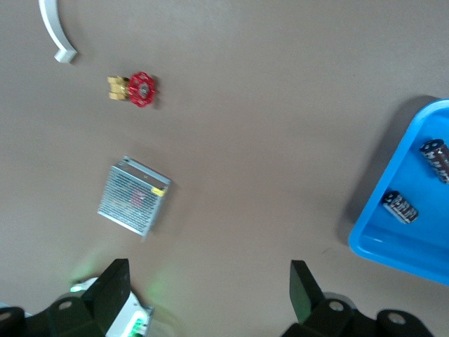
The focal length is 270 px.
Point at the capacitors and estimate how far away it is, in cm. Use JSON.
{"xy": [400, 207], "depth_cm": 40.2}
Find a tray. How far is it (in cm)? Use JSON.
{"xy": [372, 239], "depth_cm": 45.5}
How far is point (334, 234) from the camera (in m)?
0.47
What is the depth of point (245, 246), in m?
0.52
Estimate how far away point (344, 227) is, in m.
0.47
